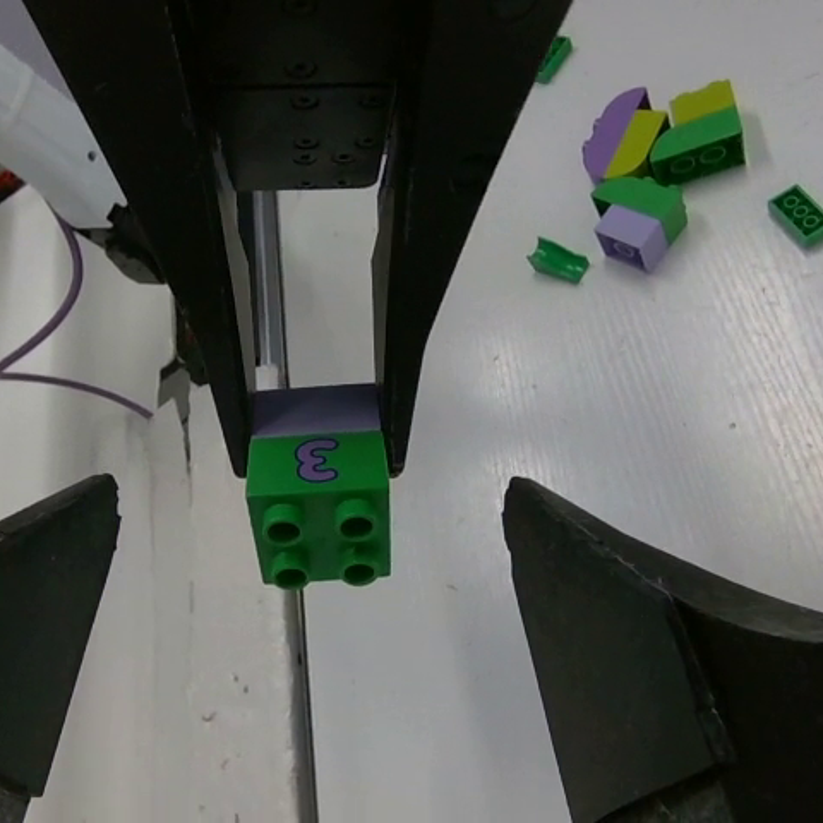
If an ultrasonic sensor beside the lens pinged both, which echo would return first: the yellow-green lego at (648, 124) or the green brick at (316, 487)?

the green brick

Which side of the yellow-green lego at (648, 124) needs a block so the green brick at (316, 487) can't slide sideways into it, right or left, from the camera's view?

left

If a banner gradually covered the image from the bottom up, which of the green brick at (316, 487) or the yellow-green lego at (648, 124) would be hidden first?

the green brick

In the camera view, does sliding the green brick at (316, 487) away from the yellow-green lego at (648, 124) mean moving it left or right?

left

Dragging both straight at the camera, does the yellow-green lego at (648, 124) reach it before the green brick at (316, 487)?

no

